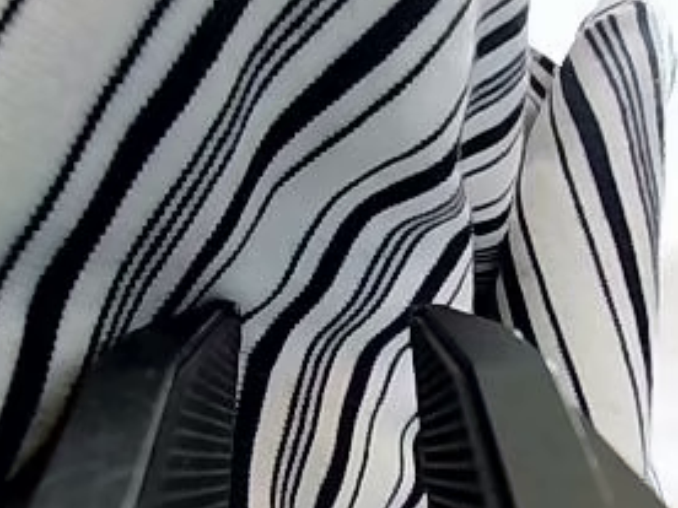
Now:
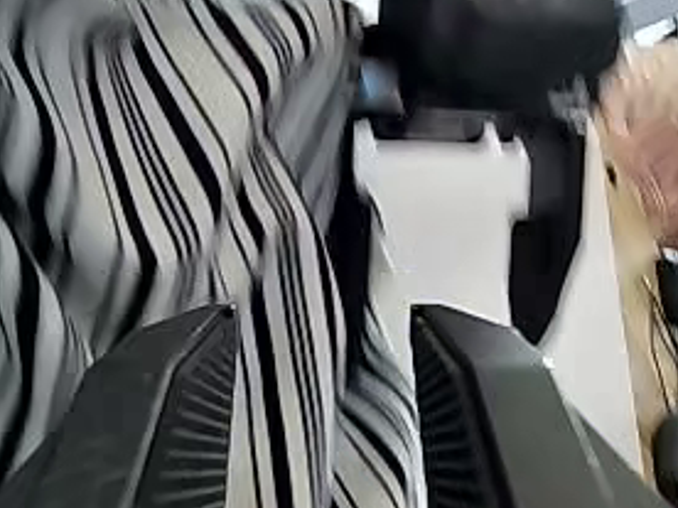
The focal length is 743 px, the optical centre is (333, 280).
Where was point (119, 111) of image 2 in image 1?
moved
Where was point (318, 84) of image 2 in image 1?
moved
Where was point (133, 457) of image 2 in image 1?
on the gripper
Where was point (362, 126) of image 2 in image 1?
moved
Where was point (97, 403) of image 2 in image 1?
on the gripper
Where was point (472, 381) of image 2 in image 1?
on the gripper
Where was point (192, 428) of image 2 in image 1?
on the gripper
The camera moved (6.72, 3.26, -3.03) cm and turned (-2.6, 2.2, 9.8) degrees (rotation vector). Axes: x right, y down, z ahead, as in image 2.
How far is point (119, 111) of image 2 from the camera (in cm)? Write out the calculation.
Match in image 1: it moved, so can't triangulate
Depth by eye ≈ 17.8 cm
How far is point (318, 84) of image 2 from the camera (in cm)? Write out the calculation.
Match in image 1: it moved, so can't triangulate
Depth by eye ≈ 22.1 cm
